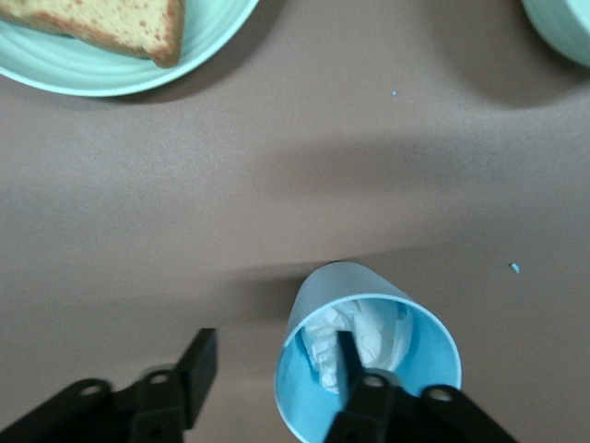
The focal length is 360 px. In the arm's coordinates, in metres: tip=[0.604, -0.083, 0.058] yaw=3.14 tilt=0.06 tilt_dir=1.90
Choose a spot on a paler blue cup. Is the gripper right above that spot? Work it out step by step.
Paler blue cup: at (308, 408)
Where the gripper would land: (275, 360)
Error right in the picture ≈ 0.014 m
Error up in the picture ≈ -0.024 m
Picture right, in the arm's axes = (cos(yaw), sin(yaw)) = (cos(3.14), sin(3.14)) = (-1.000, 0.002)
Picture up, in the arm's axes = (-sin(yaw), cos(yaw)) = (-0.002, -1.000)
Move = error right × picture right + error up × picture up = 0.014 × (-1.000, 0.002) + (-0.024) × (-0.002, -1.000) = (-0.014, 0.024) m
Goal = tip + move = (0.604, -0.083) + (-0.014, 0.024) = (0.590, -0.059) m
Distance to move = √((-0.014)² + 0.024²) = 0.028 m
Lined up (within 0.02 m)? 0.028 ≥ 0.02, so no
